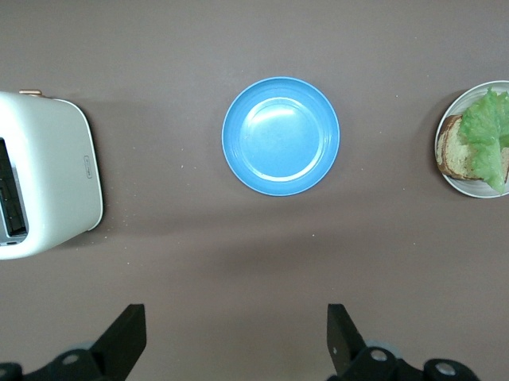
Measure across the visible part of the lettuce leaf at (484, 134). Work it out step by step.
Real size: about 13.5 cm
Edge pixels: (484, 96), (484, 180)
Size in the image = 180 - 96 = 84 px
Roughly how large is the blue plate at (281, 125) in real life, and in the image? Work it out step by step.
Real size: about 19.9 cm
Edge pixels: (280, 77), (280, 195)
Size in the image = 195 - 77 = 118 px
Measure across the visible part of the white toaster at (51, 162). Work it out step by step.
Real size: about 22.2 cm
Edge pixels: (51, 98), (51, 247)
Size in the image = 247 - 98 = 149 px
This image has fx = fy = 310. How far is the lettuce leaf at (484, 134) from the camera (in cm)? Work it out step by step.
Distance = focal length * real size / size in the image = 310 * 13.5 / 84 = 49.8 cm
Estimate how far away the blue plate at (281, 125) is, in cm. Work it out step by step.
Distance = focal length * real size / size in the image = 310 * 19.9 / 118 = 52.3 cm
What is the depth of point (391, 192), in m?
0.559
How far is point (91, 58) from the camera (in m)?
0.518
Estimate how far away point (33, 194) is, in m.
0.396
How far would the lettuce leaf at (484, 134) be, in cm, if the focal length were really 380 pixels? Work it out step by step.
Distance = focal length * real size / size in the image = 380 * 13.5 / 84 = 61.1 cm
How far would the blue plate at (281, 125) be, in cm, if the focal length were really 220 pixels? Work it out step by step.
Distance = focal length * real size / size in the image = 220 * 19.9 / 118 = 37.1 cm
